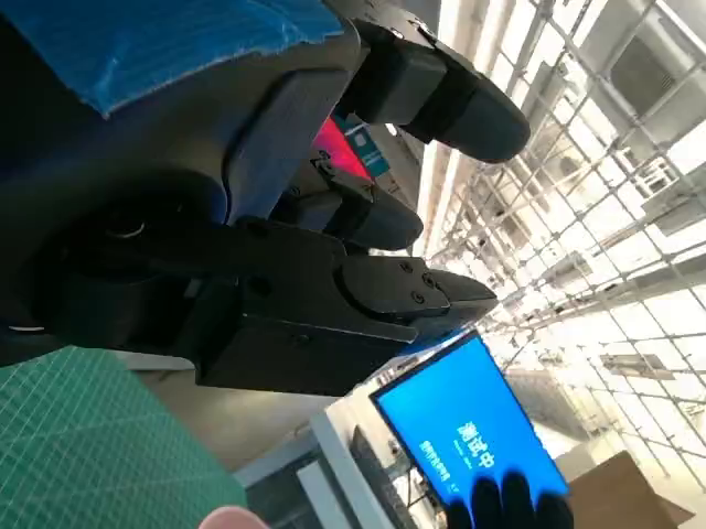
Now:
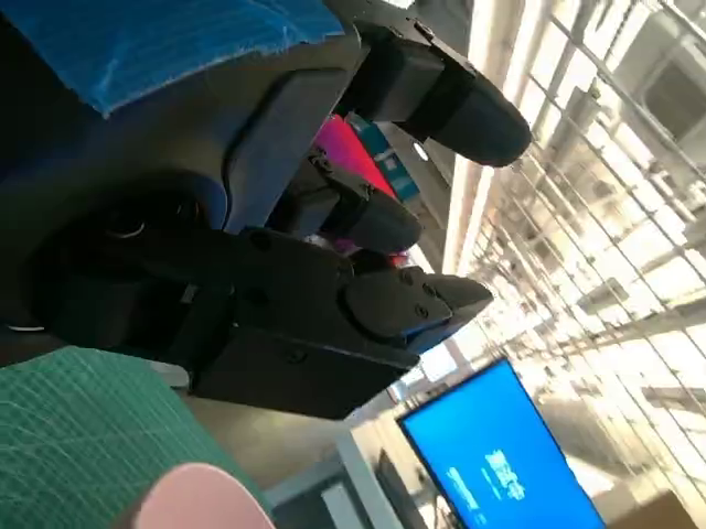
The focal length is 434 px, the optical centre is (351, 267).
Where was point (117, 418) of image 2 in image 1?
[71, 407]
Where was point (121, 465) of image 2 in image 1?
[77, 458]
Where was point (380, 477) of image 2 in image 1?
[354, 453]
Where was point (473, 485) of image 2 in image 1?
[446, 456]
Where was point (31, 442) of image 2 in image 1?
out of view
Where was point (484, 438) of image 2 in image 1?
[456, 410]
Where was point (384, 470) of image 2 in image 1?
[358, 445]
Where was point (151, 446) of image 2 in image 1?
[111, 436]
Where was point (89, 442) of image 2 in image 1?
[39, 436]
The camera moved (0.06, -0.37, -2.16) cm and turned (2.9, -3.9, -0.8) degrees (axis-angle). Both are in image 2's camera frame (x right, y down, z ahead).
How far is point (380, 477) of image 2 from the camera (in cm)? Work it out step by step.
In image 1: (354, 453)
Lens distortion: small
With the camera's turn undone = (354, 453) rotated by (-2.9, 3.9, 0.8) degrees = (381, 480)
Parallax in y = 480 - 477 = 3 px, too small to triangulate
Depth ≈ 104.0 cm
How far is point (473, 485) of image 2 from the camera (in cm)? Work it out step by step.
In image 1: (446, 456)
Lens distortion: small
With the camera's turn undone = (446, 456) rotated by (-2.9, 3.9, 0.8) degrees = (477, 488)
Parallax in x = 477 - 473 = 4 px, too small to triangulate
Depth ≈ 109.6 cm
